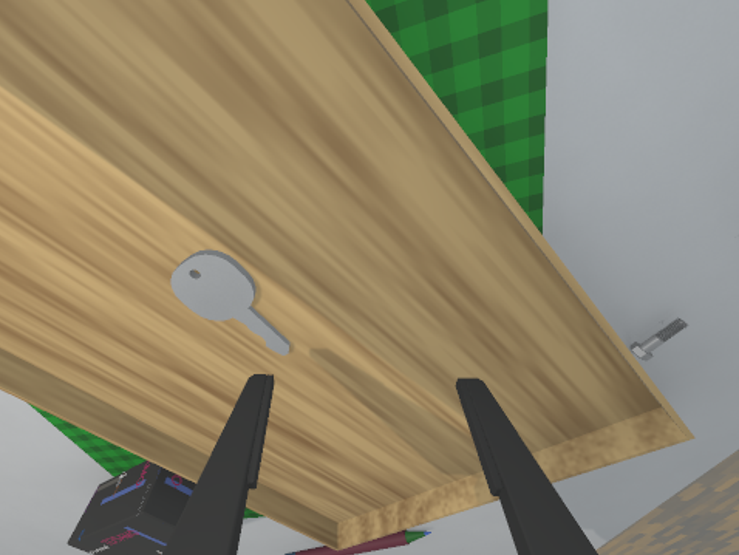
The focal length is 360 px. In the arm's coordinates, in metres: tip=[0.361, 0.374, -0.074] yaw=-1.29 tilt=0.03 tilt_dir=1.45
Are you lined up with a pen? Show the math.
Pen: at (368, 546)
Spot straight below the gripper: (361, 327)
Error right in the image ≈ 0.014 m
Error up in the image ≈ -0.205 m
Image right, in the arm's axes = (cos(yaw), sin(yaw)) = (cos(-1.29), sin(-1.29)) = (0.277, -0.961)
Image up, in the arm's axes = (-sin(yaw), cos(yaw)) = (0.961, 0.277)
Move = error right × image right + error up × image up = 0.014 × (0.277, -0.961) + (-0.205) × (0.961, 0.277) = (-0.193, -0.070) m
Target = tip + move = (0.361, 0.374) + (-0.193, -0.070) = (0.168, 0.304) m
Distance to move = √((-0.193)² + (-0.070)²) = 0.205 m
Lined up (within 0.02 m)? 0.205 ≥ 0.02, so no
